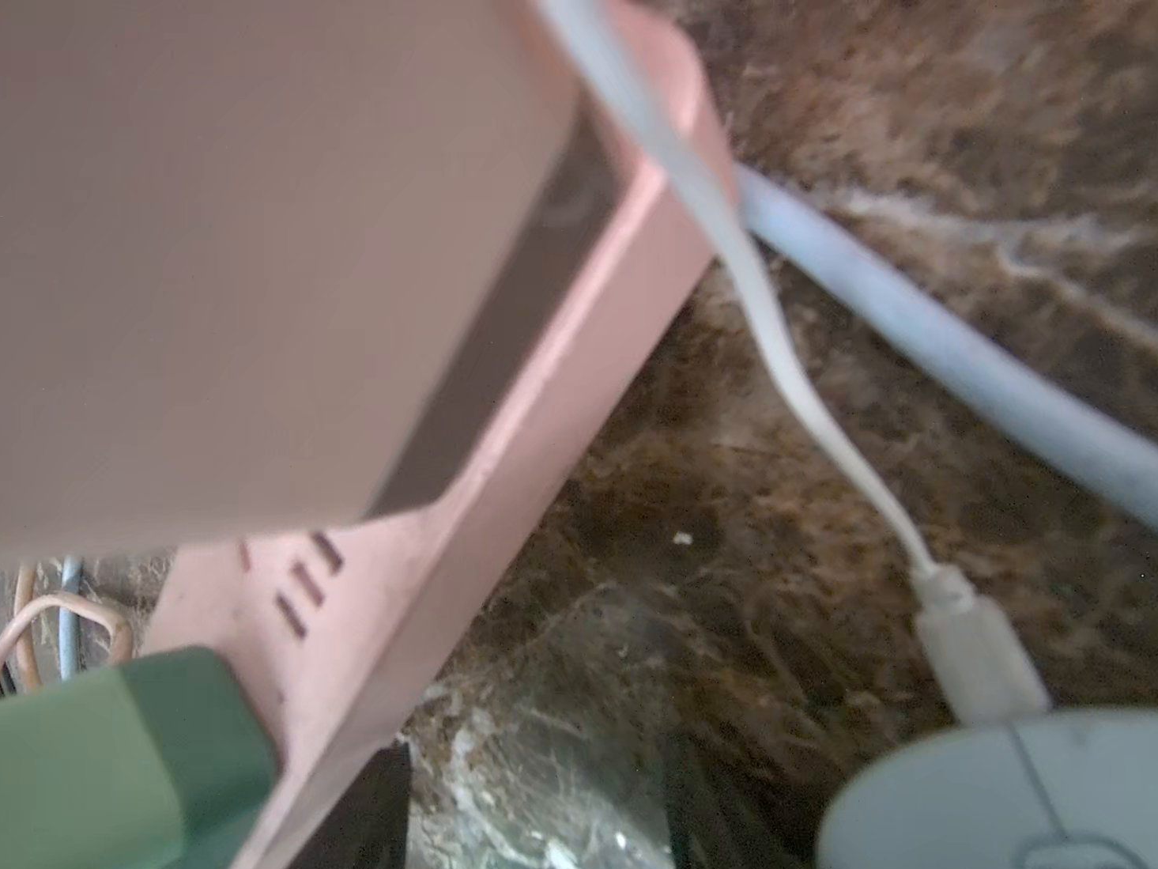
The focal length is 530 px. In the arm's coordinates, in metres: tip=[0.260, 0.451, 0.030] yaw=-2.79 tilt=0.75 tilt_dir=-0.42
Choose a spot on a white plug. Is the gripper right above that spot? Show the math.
White plug: pixel (975, 650)
Where the gripper would land: (589, 736)
Offset right in the image ≈ 0.062 m
Offset up in the image ≈ 0.026 m
Image right, in the arm's axes = (cos(yaw), sin(yaw)) = (cos(-2.79), sin(-2.79)) = (-0.939, -0.344)
Image up, in the arm's axes = (-sin(yaw), cos(yaw)) = (0.344, -0.939)
Move = offset right · image right + offset up · image up = 0.062 · (-0.939, -0.344) + 0.026 · (0.344, -0.939) = (-0.049, -0.046) m
New position = tip + move = (0.260, 0.451) + (-0.049, -0.046) = (0.211, 0.405) m
Length of the move = √((-0.049)² + (-0.046)²) = 0.067 m
Lined up (within 0.02 m)? 0.067 ≥ 0.02, so no
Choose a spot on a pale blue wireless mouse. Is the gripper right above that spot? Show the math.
Pale blue wireless mouse: pixel (1065, 828)
Where the gripper would land: (589, 736)
Offset right in the image ≈ 0.068 m
Offset up in the image ≈ 0.013 m, after correcting for the viewing angle (in raw pixels, the point is below the landing spot)
Image right, in the arm's axes = (cos(yaw), sin(yaw)) = (cos(-2.79), sin(-2.79)) = (-0.939, -0.344)
Image up, in the arm's axes = (-sin(yaw), cos(yaw)) = (0.344, -0.939)
Move = offset right · image right + offset up · image up = 0.068 · (-0.939, -0.344) + 0.013 · (0.344, -0.939) = (-0.059, -0.036) m
New position = tip + move = (0.260, 0.451) + (-0.059, -0.036) = (0.201, 0.415) m
Length of the move = √((-0.059)² + (-0.036)²) = 0.069 m
Lined up (within 0.02 m)? 0.069 ≥ 0.02, so no
